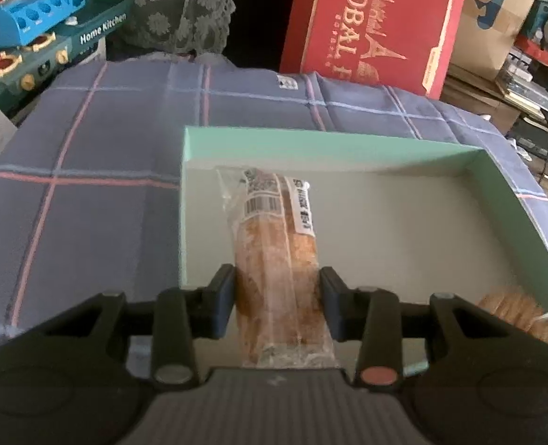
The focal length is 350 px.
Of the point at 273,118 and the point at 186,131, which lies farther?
the point at 273,118

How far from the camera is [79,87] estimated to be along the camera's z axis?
0.402 meters

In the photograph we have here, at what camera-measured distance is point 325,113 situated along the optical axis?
0.459 m

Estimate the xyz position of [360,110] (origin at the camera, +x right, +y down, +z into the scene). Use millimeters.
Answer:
(127, -162, 482)

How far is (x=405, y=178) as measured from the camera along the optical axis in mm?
400

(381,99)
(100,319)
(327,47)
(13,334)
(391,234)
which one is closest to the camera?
(100,319)

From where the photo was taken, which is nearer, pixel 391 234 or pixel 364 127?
pixel 391 234

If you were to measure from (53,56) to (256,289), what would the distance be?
687 mm

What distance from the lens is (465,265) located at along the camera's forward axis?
1.100 ft

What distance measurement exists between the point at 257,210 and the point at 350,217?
0.711 feet

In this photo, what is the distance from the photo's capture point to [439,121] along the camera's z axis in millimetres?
519

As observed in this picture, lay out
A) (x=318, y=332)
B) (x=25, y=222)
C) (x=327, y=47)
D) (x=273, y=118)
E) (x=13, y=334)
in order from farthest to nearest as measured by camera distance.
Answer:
(x=327, y=47), (x=273, y=118), (x=25, y=222), (x=13, y=334), (x=318, y=332)

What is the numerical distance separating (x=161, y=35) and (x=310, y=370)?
3.326 feet

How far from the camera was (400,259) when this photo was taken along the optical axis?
0.327 meters

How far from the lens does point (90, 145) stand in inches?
13.46

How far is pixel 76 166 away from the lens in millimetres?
320

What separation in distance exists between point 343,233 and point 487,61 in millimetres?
679

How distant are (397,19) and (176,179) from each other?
51.4 cm

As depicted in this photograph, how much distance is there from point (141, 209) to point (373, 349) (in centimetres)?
28.0

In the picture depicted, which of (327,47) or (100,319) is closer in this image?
(100,319)

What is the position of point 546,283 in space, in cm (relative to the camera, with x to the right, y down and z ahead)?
(30.0, 7.6, 29.6)

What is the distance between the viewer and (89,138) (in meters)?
0.347

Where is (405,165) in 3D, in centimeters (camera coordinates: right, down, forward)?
(15.6, -6.5, 39.1)
